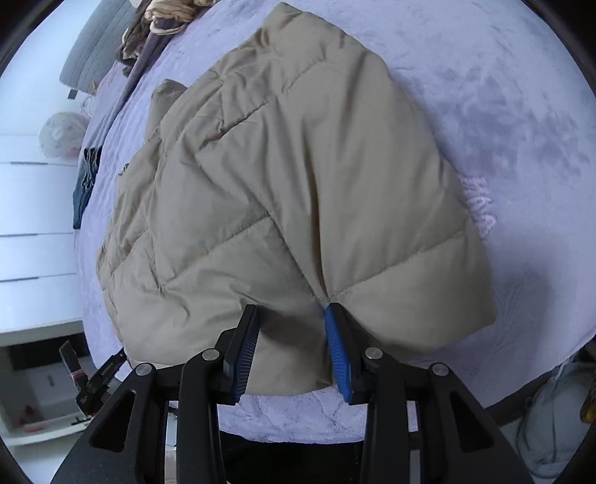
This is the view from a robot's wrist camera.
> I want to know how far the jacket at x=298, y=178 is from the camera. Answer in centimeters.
11.1 centimeters
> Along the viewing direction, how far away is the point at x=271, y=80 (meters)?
0.115 meters
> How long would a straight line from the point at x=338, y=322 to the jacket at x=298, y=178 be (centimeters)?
7.2 centimeters
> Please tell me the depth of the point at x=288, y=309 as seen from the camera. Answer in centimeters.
12.1 centimeters
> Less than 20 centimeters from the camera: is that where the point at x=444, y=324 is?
yep
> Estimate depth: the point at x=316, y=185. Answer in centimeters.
11.0 centimeters
